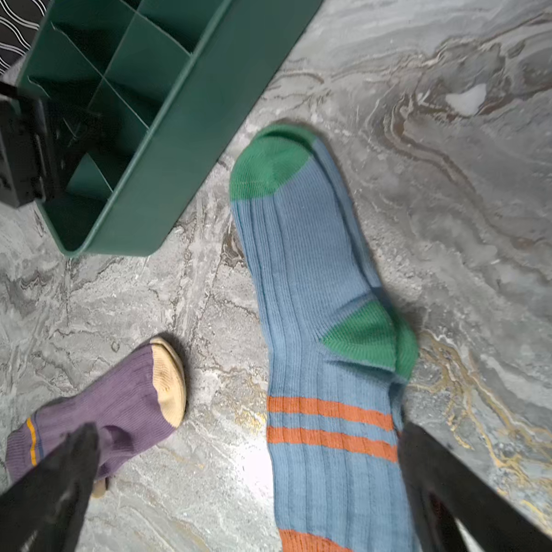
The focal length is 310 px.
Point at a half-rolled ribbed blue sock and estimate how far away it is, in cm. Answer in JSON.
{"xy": [343, 349], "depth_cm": 20.9}
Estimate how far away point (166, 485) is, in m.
0.29
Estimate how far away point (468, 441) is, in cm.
18.0
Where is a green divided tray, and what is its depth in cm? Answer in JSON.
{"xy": [186, 83], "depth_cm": 21.6}
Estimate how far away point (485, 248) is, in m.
0.18
